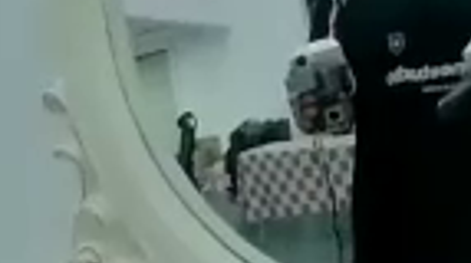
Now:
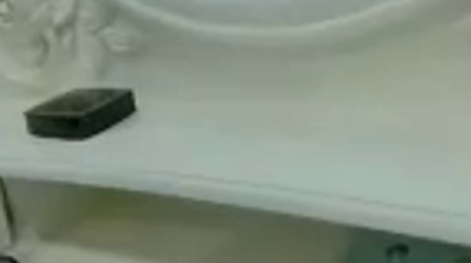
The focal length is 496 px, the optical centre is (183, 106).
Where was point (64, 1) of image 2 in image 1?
out of view
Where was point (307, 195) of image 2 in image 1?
out of view
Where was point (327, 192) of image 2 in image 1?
out of view
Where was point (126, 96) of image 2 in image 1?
out of view
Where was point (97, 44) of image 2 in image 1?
out of view
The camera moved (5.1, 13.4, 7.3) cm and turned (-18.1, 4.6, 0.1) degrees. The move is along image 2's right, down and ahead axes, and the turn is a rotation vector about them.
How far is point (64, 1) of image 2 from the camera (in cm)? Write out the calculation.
Match in image 1: out of view, so can't triangulate
Estimated depth ≈ 42.3 cm
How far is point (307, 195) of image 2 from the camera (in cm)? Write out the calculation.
Match in image 1: out of view, so can't triangulate
Estimated depth ≈ 23.2 cm
